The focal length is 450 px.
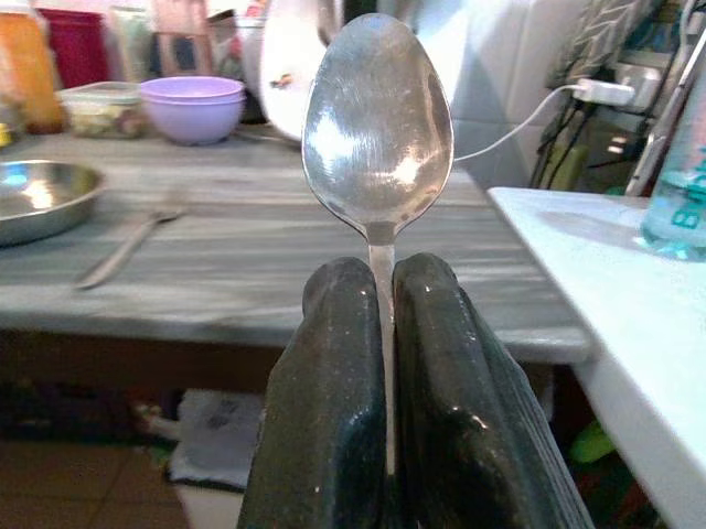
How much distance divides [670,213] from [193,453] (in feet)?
2.366

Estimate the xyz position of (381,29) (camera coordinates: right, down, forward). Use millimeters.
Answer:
(8, -66, 128)

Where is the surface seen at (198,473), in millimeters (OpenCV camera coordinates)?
(-247, 339, 699)

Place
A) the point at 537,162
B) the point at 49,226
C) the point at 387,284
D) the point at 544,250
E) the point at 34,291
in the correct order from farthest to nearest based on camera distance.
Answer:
the point at 537,162 > the point at 544,250 > the point at 49,226 > the point at 34,291 > the point at 387,284

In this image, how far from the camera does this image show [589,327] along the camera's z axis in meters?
0.301

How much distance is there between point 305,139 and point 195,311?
192 millimetres

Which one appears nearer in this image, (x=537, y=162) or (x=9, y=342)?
(x=9, y=342)

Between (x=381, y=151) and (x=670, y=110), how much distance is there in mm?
609

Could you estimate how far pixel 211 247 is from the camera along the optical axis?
0.362 m

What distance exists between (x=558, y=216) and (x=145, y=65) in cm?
77.6

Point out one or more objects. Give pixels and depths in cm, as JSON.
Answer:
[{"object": "spoon", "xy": [380, 111], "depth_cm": 12.3}]

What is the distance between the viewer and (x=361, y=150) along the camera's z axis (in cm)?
12.2

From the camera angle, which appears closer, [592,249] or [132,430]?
[592,249]

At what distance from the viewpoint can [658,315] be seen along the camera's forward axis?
319 millimetres

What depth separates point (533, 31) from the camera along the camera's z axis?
0.836 m

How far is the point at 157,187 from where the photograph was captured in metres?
0.474

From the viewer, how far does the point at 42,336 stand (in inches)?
11.87

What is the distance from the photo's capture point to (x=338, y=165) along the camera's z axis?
122mm
